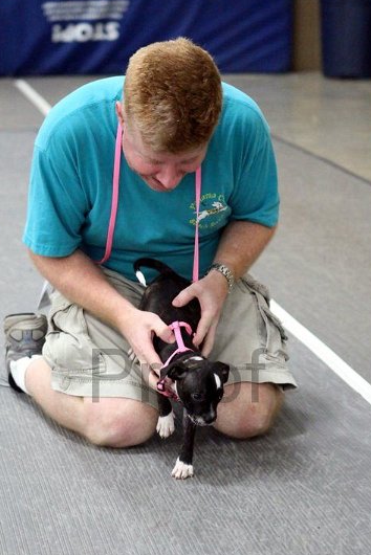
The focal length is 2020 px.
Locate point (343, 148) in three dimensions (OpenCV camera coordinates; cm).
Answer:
(89, -73, 1136)

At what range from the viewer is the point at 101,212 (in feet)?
15.9

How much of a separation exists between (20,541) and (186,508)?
0.42 metres

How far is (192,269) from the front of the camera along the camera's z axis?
521 cm

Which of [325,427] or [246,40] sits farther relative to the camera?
[246,40]

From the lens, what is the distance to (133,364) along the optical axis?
498 centimetres

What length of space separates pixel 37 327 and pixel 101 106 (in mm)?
1098

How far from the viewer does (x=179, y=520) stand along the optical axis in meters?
4.33

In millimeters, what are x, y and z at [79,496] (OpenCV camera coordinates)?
(-238, 492, 4524)

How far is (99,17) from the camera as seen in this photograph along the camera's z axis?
15867 mm

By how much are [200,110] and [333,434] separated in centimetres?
134

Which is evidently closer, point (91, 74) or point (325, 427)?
point (325, 427)

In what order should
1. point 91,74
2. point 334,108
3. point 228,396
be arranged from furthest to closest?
point 91,74 > point 334,108 > point 228,396

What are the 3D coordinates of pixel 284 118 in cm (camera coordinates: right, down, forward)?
(64, -102, 1301)

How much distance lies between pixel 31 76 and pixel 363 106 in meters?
3.42

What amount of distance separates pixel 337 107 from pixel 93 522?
381 inches

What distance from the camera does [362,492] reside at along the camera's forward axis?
14.9ft

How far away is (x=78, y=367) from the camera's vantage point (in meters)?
4.99

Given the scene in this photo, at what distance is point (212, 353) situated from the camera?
513 centimetres

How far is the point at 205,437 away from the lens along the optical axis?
5111 mm

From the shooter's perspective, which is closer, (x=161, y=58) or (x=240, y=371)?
(x=161, y=58)

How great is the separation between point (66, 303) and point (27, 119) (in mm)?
7651

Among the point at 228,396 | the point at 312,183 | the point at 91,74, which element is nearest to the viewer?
the point at 228,396
